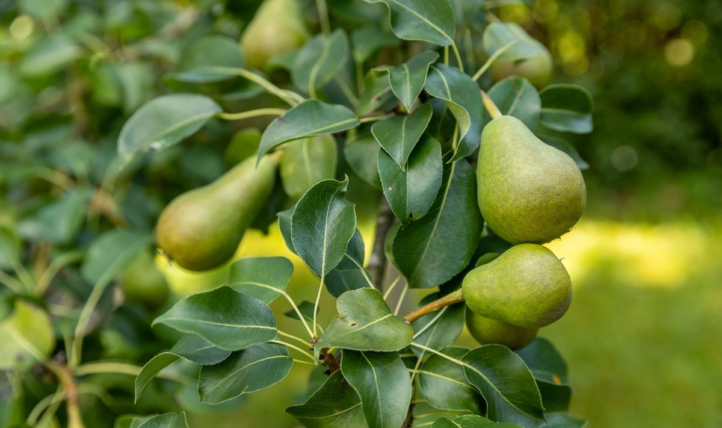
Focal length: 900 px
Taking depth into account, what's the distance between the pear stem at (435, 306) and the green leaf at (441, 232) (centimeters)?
4.5 cm
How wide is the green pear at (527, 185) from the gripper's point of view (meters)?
0.057 m
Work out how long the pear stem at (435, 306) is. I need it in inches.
1.4 in
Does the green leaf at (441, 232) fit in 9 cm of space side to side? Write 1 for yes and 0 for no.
1
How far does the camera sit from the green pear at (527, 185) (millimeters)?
492 mm
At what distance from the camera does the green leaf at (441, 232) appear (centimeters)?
54.1 cm
